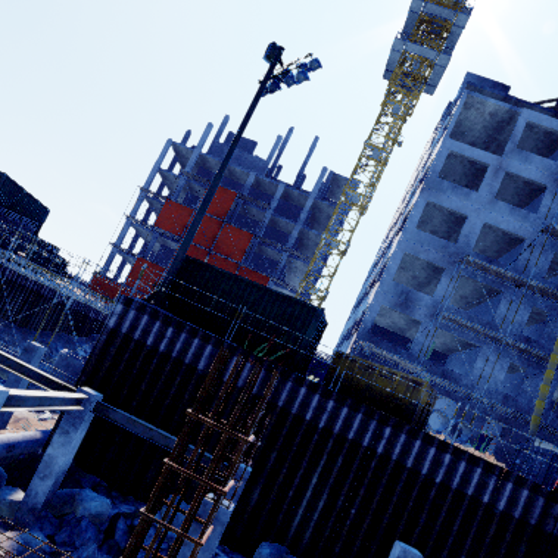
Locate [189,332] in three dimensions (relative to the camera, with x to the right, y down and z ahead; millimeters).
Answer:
(-3154, 1896, 16060)

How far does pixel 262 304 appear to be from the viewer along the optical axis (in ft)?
57.6

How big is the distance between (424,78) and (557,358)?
3423 cm

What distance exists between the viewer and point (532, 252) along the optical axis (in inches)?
1297

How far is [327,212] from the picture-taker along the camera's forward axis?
2471 inches

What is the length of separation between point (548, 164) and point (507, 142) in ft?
17.0

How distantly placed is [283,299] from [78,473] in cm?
931

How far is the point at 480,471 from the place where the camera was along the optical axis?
14.8m

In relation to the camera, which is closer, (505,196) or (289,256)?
(505,196)

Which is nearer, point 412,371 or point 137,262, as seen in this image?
point 412,371

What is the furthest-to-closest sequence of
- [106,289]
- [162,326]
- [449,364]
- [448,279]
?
[106,289], [449,364], [448,279], [162,326]

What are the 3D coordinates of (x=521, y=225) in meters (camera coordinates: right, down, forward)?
(16.11, -3.27, 33.70)

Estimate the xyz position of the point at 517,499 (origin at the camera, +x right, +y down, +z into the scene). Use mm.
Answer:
(7395, 6940, 14571)

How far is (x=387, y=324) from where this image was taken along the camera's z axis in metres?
38.5

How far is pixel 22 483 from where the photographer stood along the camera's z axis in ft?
45.7

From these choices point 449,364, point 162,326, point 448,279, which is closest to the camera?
point 162,326

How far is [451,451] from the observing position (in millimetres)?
14913

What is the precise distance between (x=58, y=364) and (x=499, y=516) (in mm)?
21554

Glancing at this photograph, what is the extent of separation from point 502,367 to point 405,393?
17.8 meters

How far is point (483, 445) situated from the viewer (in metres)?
28.9

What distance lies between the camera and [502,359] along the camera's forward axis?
31300 millimetres

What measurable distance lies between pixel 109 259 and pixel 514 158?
44.6 metres

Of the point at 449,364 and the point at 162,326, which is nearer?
the point at 162,326
